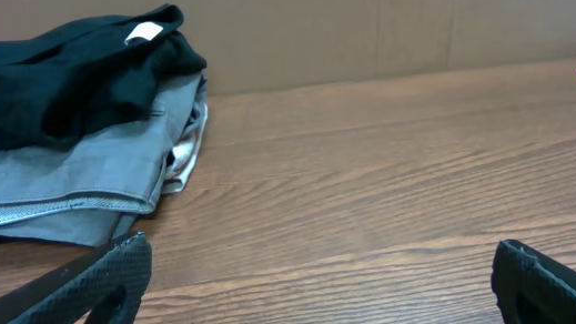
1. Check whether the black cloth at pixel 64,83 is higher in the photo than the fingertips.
yes
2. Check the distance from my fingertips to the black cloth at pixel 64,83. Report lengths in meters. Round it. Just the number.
0.30
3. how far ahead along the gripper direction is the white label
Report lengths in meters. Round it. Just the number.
0.29
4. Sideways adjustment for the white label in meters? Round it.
0.18 left
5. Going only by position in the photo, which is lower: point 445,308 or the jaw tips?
point 445,308
